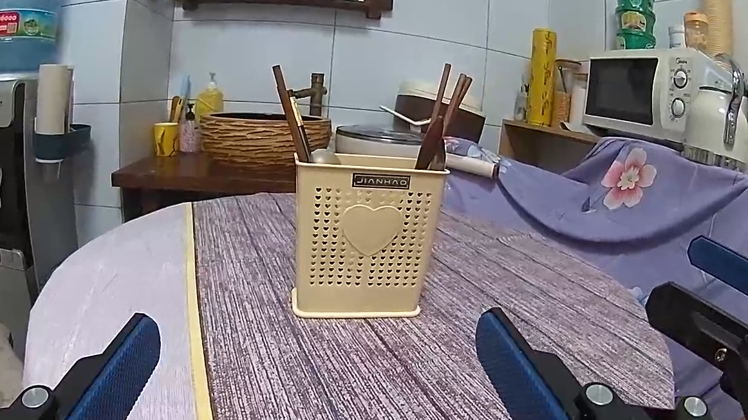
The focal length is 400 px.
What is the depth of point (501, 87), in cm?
140.6
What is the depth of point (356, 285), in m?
0.381
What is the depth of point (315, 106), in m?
1.314
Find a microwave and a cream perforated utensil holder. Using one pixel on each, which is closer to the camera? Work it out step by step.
Microwave: at (642, 93), depth: about 77.7 cm
Cream perforated utensil holder: at (369, 235), depth: about 36.4 cm
Compare the depths: 36.4 < 77.7
Answer: cream perforated utensil holder
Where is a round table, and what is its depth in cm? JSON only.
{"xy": [384, 411], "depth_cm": 25.7}
